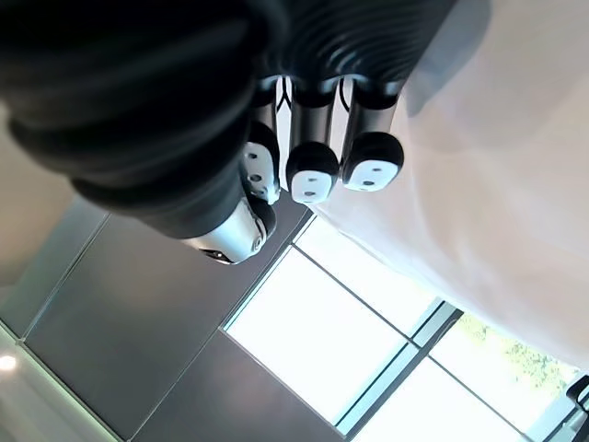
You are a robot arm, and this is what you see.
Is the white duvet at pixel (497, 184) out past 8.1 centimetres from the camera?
yes

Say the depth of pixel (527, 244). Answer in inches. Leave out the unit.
6.3

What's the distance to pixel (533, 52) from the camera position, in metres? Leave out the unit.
0.105

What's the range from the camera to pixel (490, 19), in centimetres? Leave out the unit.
10.7

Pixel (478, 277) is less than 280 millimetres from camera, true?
yes

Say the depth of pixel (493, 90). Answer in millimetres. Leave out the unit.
122

